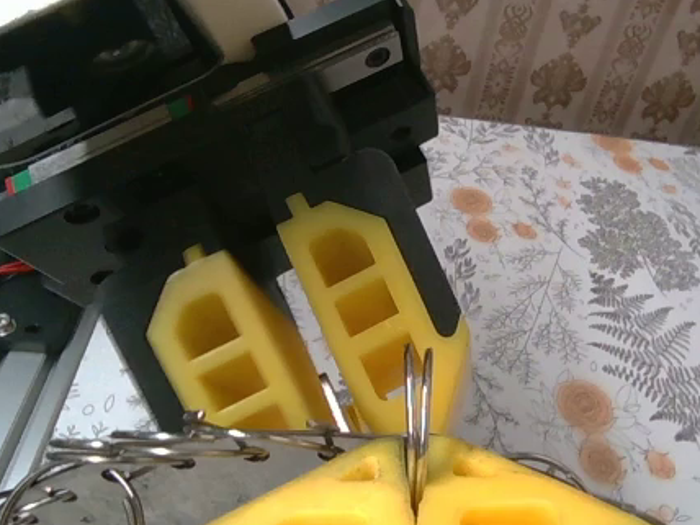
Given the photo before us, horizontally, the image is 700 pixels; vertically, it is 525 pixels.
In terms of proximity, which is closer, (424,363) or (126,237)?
(424,363)

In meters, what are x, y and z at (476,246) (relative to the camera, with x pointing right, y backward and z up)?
(0.105, -0.522, 0.014)

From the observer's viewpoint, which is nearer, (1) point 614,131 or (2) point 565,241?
(2) point 565,241

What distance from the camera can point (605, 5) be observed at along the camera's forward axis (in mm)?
661

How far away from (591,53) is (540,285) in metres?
0.351

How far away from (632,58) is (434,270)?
700mm

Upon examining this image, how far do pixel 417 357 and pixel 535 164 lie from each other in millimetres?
544

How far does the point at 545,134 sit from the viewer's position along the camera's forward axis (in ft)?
2.194

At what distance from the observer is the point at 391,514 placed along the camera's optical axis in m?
0.070

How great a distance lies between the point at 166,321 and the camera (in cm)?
12.4

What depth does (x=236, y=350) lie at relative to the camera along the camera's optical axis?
0.123m

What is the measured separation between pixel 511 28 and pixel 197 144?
63.8 cm

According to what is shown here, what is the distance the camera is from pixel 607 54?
700 millimetres

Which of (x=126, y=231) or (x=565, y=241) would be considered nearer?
(x=126, y=231)

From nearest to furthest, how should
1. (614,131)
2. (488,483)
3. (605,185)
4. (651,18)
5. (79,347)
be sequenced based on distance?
(488,483) → (79,347) → (605,185) → (651,18) → (614,131)

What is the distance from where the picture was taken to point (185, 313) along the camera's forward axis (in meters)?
0.124

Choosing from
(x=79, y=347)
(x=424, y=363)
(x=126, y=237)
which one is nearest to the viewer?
(x=424, y=363)

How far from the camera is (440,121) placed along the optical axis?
0.660 meters

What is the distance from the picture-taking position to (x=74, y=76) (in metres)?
0.103

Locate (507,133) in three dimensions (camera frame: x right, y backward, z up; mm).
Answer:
(167, -659, 137)

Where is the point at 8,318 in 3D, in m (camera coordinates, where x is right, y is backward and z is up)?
(-0.206, -0.406, -0.033)

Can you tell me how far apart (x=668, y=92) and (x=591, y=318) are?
408mm

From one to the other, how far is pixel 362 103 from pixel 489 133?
53.2 cm
